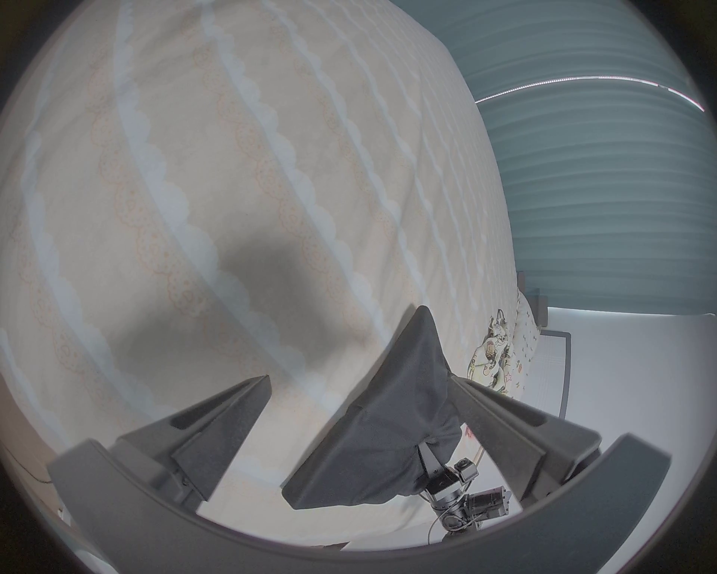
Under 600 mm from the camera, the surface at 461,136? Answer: yes
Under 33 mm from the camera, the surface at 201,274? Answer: no
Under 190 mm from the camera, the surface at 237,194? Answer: yes
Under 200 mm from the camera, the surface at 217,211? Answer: yes
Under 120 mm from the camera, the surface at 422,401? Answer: no
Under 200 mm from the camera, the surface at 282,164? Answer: yes
